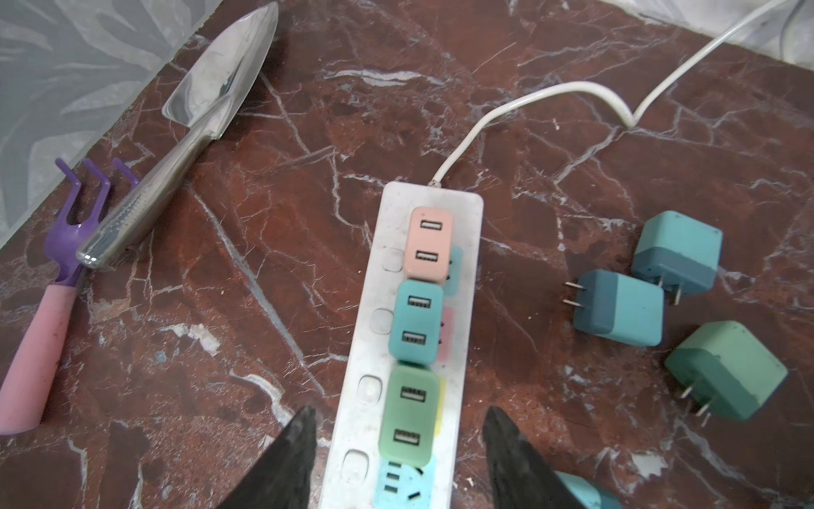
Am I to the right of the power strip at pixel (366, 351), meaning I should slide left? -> Yes.
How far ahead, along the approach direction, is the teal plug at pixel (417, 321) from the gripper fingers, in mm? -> Approximately 61 mm.
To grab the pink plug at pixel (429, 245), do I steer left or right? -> For the pink plug at pixel (429, 245), it's right.
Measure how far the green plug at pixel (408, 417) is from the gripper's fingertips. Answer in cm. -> About 5.2 cm straight-line.
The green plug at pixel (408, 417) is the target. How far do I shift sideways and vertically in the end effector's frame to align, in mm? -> Move the gripper 5 mm right and 42 mm down.
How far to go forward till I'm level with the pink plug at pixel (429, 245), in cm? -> 8.7 cm more.
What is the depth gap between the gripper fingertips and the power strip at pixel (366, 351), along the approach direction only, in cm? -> 8.5 cm along the approach axis.
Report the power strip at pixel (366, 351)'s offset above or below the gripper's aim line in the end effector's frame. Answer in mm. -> You'd move 53 mm down.
